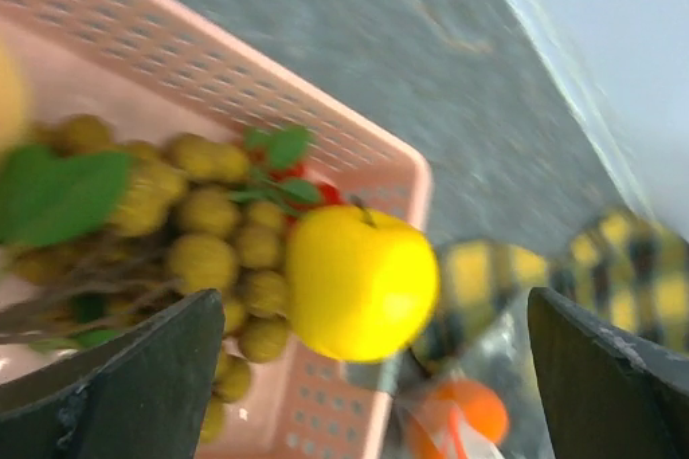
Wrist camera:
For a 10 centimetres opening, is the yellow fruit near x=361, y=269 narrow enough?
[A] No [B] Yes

B

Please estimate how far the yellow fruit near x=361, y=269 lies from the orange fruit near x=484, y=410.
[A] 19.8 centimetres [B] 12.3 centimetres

A

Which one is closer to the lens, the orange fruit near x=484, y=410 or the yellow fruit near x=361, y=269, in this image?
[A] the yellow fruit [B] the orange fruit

A

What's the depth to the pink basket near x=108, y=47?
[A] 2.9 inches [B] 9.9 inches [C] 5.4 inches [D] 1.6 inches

B

